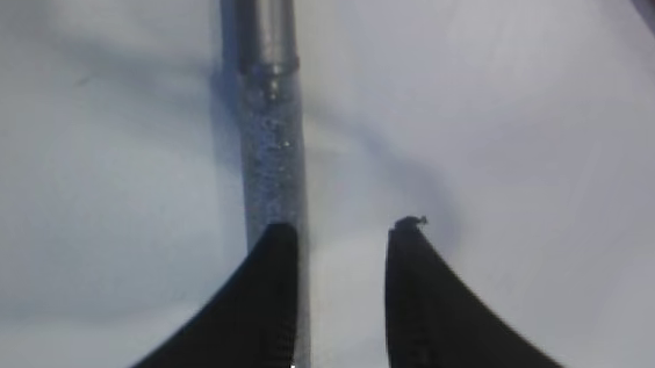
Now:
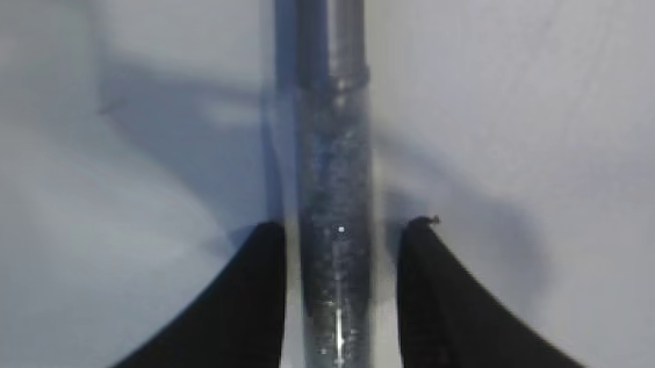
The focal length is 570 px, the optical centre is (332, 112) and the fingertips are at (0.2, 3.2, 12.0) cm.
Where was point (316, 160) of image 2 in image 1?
[253, 131]
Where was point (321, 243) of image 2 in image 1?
[257, 204]
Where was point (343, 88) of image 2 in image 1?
[275, 73]
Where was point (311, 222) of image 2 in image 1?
[249, 185]
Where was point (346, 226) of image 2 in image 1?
[278, 191]
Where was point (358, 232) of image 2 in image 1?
[288, 196]
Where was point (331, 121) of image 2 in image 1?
[265, 100]
